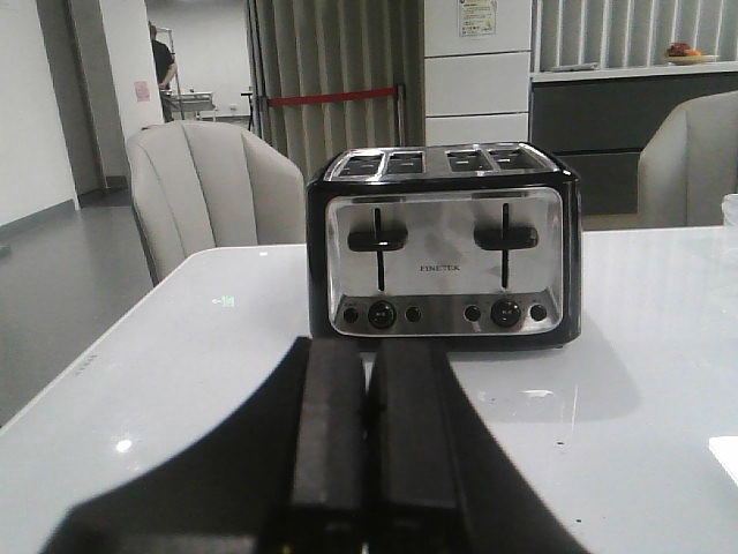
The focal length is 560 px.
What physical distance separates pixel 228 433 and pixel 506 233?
460 millimetres

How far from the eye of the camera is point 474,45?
3355 mm

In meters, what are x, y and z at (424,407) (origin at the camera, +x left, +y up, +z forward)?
(-0.009, -0.026, 0.093)

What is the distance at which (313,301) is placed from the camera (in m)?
0.56

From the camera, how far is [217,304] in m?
0.72

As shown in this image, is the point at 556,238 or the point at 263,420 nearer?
the point at 263,420

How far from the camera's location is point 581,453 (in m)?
0.41

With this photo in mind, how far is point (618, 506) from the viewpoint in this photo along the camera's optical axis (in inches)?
14.00

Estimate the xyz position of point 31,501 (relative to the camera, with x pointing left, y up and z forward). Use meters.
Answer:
(0.233, -0.172, 0.391)

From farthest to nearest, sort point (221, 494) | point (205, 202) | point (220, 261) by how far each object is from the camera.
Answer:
point (205, 202) > point (220, 261) > point (221, 494)

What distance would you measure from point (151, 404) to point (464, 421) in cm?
47.2

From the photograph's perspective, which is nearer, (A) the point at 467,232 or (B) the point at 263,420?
(B) the point at 263,420

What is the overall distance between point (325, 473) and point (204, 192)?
160.5 centimetres

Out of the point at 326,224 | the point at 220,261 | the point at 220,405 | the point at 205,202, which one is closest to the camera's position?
the point at 220,405

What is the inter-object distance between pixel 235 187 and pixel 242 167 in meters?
0.06

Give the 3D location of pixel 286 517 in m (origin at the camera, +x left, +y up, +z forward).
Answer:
(0.010, -0.032, 0.069)

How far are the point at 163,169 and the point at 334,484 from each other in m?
1.52

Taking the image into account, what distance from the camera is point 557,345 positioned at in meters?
0.54

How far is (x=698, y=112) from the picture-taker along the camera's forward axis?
1636 millimetres

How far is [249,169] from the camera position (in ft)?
5.55

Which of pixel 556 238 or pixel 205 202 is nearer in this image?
pixel 556 238

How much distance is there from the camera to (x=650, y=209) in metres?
1.63

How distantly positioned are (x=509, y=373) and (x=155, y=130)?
4.212ft
